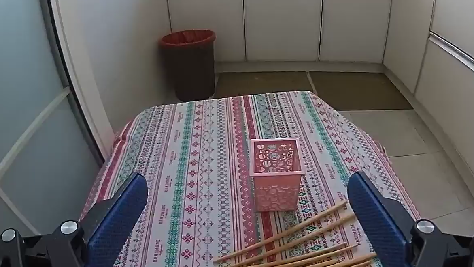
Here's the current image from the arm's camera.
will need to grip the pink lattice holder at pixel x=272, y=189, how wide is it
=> 2.8 inches
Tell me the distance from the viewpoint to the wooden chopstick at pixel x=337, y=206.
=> 14.9 inches
